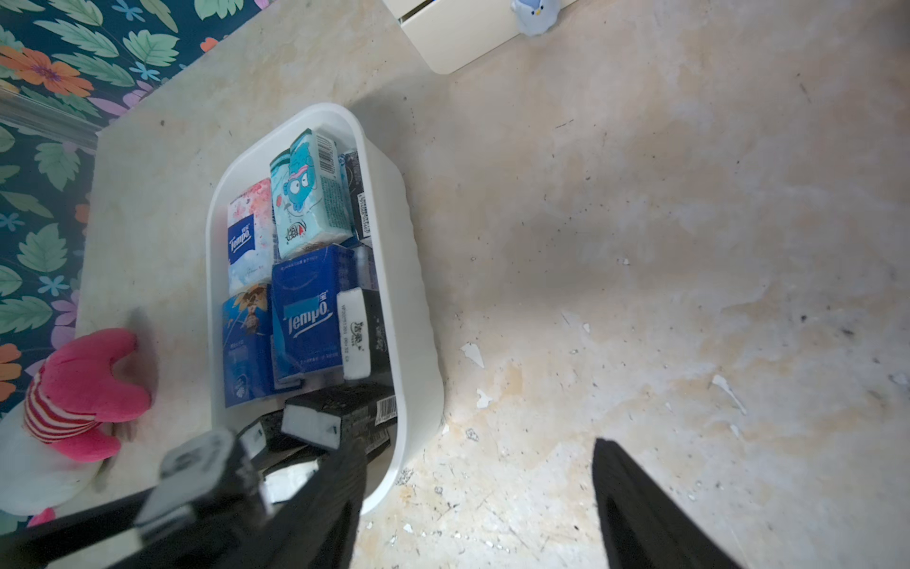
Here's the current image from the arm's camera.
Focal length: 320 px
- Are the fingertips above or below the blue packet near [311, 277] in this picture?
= below
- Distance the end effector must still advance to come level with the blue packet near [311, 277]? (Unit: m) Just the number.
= 0.120
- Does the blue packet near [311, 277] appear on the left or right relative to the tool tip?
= left
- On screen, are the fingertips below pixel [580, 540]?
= no
